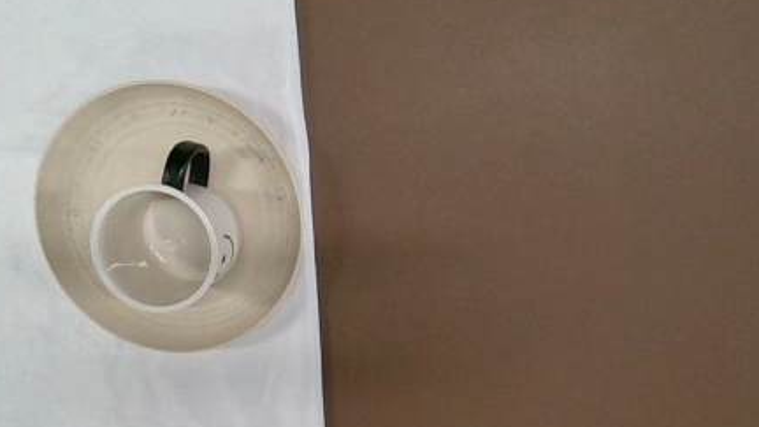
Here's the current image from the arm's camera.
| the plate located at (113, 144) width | 22.5 centimeters |
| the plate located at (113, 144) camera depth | 57.1 centimeters |
